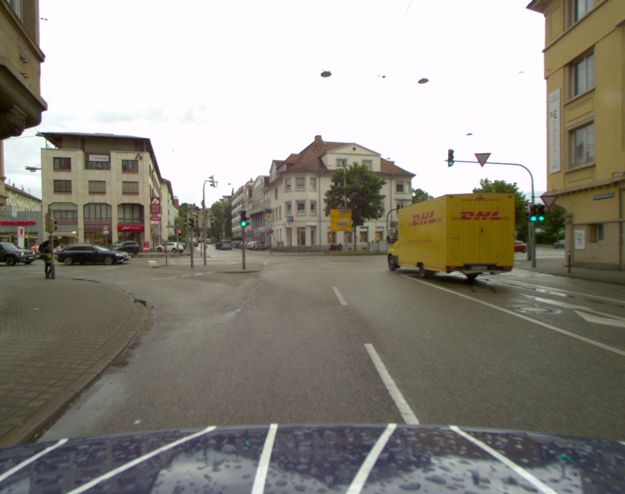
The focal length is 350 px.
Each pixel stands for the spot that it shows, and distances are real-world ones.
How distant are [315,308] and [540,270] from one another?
533 inches

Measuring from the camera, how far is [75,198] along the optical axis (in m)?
43.9

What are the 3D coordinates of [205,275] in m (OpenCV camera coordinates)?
(-5.15, 1.34, 16.05)

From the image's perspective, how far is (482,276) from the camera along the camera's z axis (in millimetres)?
10946

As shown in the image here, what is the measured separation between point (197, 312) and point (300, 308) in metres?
2.44

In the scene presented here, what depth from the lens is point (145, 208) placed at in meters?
50.4

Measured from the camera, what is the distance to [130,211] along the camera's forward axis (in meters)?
47.9

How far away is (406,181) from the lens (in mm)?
53710

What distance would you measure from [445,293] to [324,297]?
340cm

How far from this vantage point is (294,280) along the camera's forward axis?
540 inches

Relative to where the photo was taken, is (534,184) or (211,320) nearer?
(211,320)

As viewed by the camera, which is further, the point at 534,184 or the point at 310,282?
the point at 534,184

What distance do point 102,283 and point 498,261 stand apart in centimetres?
1432

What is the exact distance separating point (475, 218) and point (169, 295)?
962 centimetres

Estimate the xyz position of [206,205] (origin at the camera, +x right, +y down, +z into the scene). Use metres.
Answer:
(-6.57, -2.50, 20.66)

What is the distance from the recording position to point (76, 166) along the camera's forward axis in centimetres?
4391

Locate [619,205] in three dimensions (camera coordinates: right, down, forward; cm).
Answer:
(1225, -169, 1568)

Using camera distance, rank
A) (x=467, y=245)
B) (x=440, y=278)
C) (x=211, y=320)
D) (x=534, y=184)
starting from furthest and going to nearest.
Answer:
1. (x=534, y=184)
2. (x=440, y=278)
3. (x=467, y=245)
4. (x=211, y=320)

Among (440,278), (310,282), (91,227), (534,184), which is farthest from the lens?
(91,227)

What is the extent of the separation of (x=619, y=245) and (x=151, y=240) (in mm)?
47302

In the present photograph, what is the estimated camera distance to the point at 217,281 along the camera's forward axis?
13624mm

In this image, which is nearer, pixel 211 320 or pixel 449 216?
pixel 211 320

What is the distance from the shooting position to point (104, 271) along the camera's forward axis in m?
18.5
